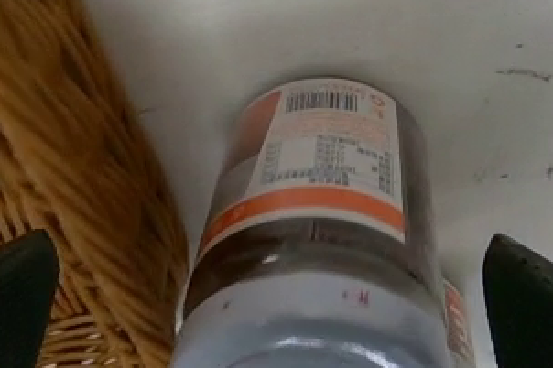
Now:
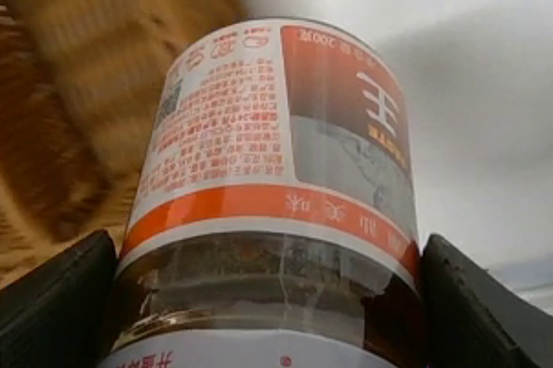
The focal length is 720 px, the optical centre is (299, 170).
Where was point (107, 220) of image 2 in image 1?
out of view
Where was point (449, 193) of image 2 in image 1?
hidden
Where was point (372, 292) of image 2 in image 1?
moved
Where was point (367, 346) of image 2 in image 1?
moved
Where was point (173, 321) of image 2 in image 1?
moved
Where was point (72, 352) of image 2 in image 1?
on the gripper
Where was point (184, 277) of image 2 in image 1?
moved
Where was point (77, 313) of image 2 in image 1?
on the gripper
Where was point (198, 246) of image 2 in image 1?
moved
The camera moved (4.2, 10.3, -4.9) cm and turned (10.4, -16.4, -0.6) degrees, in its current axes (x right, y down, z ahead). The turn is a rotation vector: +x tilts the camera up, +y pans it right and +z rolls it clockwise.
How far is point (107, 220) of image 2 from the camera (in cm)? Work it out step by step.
Match in image 1: out of view, so can't triangulate
Depth ≈ 29.1 cm
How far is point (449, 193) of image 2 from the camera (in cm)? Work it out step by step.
Match in image 1: hidden, so can't triangulate
Depth ≈ 28.9 cm
